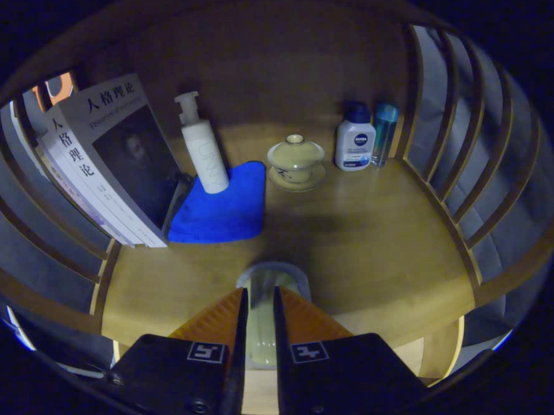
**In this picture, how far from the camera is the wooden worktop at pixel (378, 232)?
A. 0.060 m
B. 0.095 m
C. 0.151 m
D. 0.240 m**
D. 0.240 m

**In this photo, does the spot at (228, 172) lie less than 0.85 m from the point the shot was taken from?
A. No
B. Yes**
B. Yes

